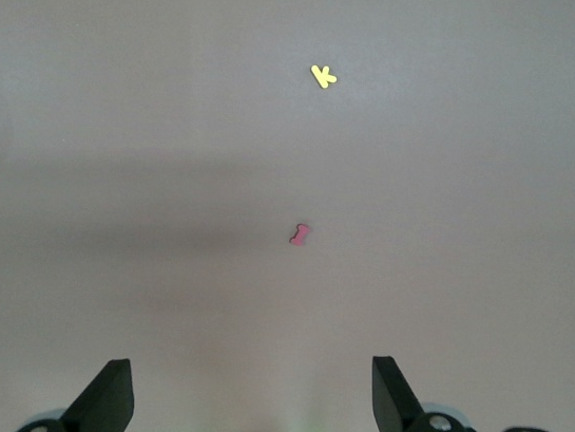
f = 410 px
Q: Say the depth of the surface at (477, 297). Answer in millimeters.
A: 651 millimeters
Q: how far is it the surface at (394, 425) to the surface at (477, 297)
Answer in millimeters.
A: 600 millimeters
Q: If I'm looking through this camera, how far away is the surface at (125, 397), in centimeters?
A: 14.2 centimeters
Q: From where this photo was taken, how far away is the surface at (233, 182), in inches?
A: 23.3 inches
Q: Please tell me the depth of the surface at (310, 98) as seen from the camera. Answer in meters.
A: 0.565 meters
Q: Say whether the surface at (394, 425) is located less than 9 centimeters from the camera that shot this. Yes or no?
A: No
